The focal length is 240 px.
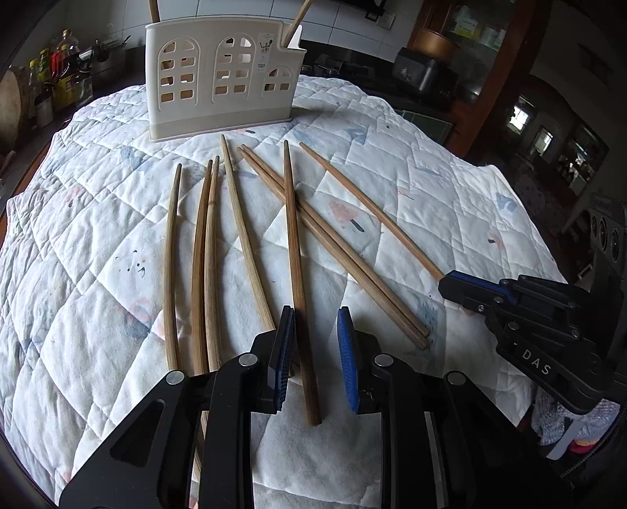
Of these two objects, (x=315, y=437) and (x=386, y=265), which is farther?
(x=386, y=265)

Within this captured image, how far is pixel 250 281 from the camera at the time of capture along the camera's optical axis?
139 mm

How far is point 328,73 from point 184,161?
2.512ft

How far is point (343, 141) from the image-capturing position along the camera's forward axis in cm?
29.0

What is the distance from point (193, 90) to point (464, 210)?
349 millimetres

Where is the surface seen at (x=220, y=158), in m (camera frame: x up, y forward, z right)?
(0.092, 0.209, -0.093)

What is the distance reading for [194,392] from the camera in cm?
6.3

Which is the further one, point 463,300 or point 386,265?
point 386,265

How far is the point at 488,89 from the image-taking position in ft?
2.402

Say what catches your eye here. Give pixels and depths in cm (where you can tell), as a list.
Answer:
- white quilted cloth (98, 235)
- white utensil holder (220, 74): 19.0 cm

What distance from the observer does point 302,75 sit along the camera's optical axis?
20.70 inches

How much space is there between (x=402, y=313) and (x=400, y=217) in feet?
0.344

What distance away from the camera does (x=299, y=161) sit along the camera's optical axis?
23.2 cm

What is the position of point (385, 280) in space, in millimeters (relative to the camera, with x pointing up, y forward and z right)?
(-19, 163, 48)

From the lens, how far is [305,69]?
643 millimetres

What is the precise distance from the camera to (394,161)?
29.0 centimetres

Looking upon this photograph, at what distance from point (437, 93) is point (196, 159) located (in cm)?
114.5

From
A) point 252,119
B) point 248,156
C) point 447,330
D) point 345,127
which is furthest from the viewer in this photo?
point 345,127
